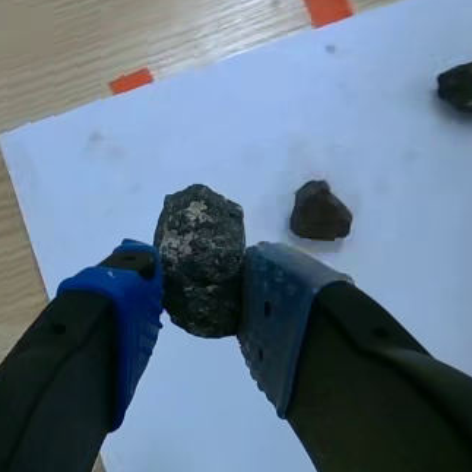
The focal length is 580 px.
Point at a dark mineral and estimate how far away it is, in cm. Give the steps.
Position in the image: (200, 227)
Edge pixels: (199, 184), (199, 335)
Apparent size = 335 − 184 = 151 px
Real size ≈ 3.8 cm
Distance from the camera = focal length × real size / apparent size = 580 × 3.8 / 151 = 14.6 cm
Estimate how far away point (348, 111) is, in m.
0.267
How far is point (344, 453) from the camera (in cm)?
10.5
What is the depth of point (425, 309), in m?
0.254
